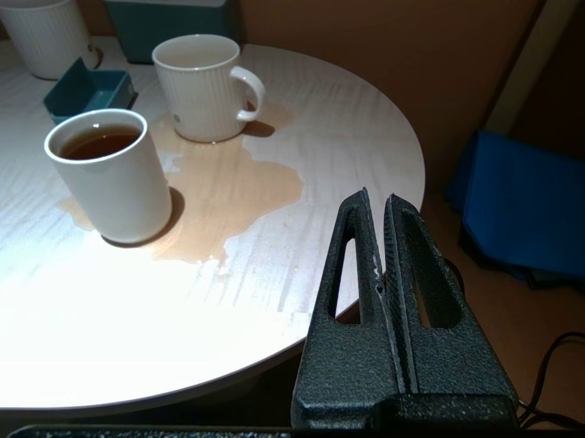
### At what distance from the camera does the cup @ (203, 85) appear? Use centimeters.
41.4

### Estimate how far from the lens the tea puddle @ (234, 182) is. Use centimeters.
42.2

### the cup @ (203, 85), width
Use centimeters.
10.0

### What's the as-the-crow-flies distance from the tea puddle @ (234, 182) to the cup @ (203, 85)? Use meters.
0.107

